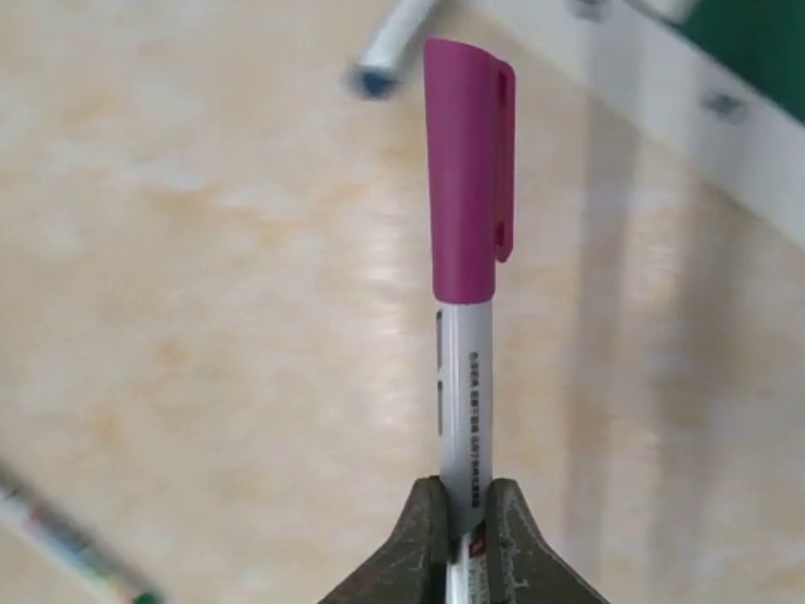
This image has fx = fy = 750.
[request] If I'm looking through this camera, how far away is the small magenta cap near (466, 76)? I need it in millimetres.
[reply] 112 millimetres
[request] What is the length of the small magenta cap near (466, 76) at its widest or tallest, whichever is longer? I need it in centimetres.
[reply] 3.9 centimetres
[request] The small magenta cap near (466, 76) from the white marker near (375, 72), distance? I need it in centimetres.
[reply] 7.3 centimetres
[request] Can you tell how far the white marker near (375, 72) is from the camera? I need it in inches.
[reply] 6.9 inches
